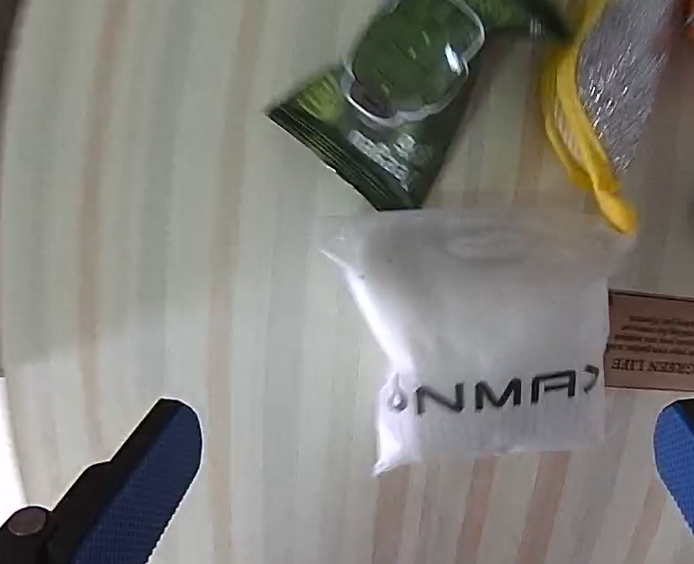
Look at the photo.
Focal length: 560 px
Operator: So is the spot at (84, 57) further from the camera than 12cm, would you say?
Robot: yep
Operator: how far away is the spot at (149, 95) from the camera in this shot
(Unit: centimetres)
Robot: approximately 24.5cm
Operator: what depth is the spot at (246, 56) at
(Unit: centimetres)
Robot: approximately 23.3cm
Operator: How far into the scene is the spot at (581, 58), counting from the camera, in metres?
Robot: approximately 0.181m
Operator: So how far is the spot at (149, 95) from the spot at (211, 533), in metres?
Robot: approximately 0.237m
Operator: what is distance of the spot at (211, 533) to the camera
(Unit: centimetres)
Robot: approximately 28.9cm
